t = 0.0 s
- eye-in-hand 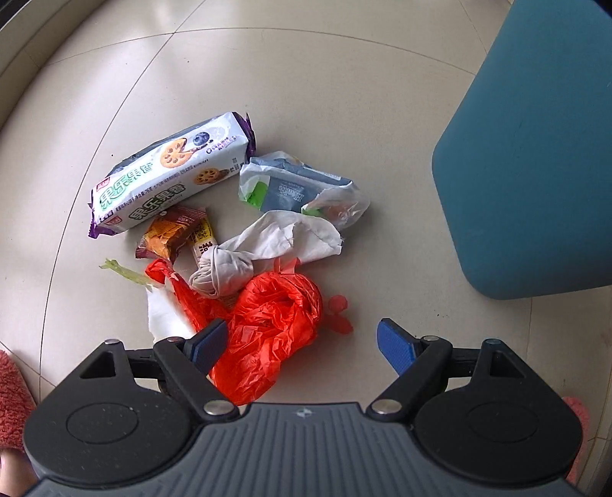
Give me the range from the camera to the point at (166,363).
About 0.075 meters
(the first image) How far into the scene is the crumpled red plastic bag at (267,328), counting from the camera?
About 0.197 meters
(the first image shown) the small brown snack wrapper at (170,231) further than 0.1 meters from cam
Yes
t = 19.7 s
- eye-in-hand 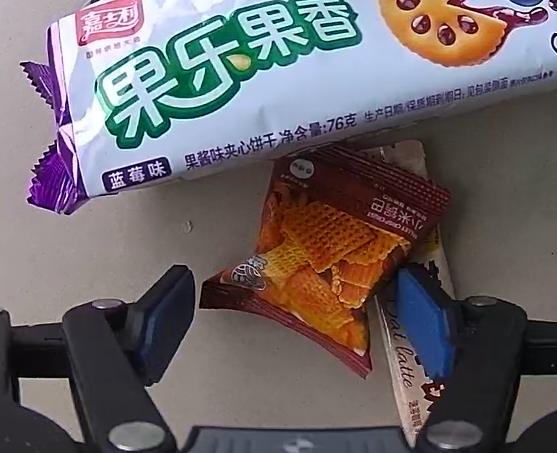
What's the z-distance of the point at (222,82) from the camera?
About 0.121 meters
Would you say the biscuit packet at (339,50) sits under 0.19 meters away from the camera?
Yes
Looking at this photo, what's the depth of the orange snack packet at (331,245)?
About 0.149 meters
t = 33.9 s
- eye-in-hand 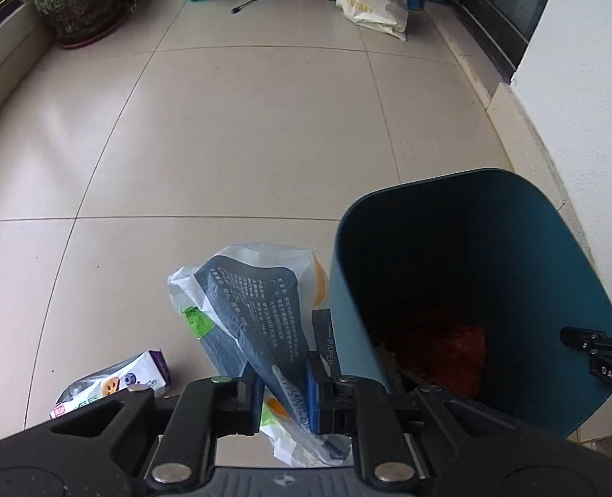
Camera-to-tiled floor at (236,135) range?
About 0.693 meters
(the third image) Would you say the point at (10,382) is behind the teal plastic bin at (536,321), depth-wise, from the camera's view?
Yes
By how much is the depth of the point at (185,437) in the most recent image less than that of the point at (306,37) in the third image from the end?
0.271 meters
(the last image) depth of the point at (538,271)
About 0.328 meters
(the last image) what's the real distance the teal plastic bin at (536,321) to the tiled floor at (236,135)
About 0.594 meters
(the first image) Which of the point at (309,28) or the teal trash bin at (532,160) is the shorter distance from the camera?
The teal trash bin at (532,160)
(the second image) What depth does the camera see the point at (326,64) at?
About 0.122 meters
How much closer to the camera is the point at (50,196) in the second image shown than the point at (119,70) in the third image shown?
0.678 meters
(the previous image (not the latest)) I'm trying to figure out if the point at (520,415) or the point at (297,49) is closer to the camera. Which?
The point at (297,49)
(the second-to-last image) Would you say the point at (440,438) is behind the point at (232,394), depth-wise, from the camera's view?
No
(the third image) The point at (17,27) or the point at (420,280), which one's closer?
The point at (420,280)
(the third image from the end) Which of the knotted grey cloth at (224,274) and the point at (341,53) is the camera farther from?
The point at (341,53)
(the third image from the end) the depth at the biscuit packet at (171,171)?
About 0.220 meters
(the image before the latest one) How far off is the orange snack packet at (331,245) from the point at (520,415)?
About 0.098 meters
